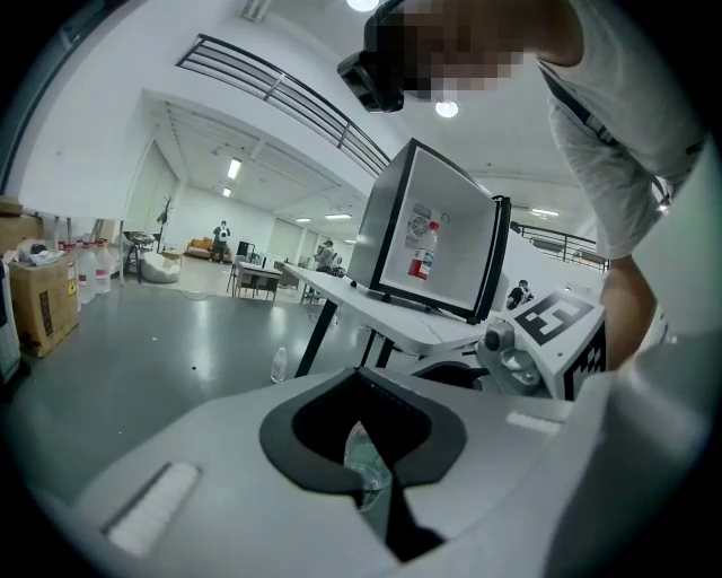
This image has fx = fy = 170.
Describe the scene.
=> A wide fisheye view shows a large, bright indoor space with white walls, a grey floor and a railing above. A small open fridge sits on a white table, and a person in a white shirt leans in close with their face pixelated. Other people, tables and an orange sofa are in the background, with a cardboard box and large bottles on the left.
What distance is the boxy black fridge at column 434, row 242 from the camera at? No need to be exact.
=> About 51 cm.
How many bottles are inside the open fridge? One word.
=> One
